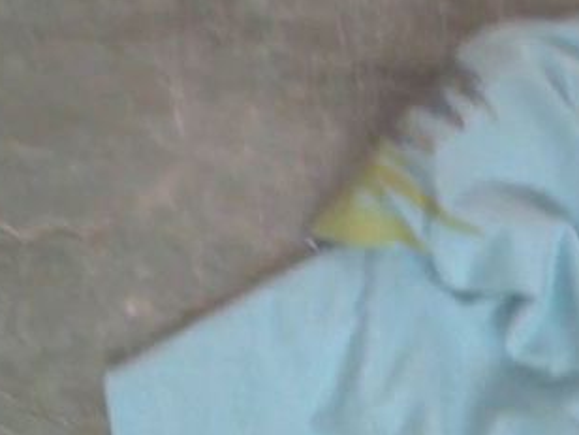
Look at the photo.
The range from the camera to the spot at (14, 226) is 29.9 cm.
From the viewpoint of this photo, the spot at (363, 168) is 27.2 cm away.
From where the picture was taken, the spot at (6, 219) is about 29.9 cm away.
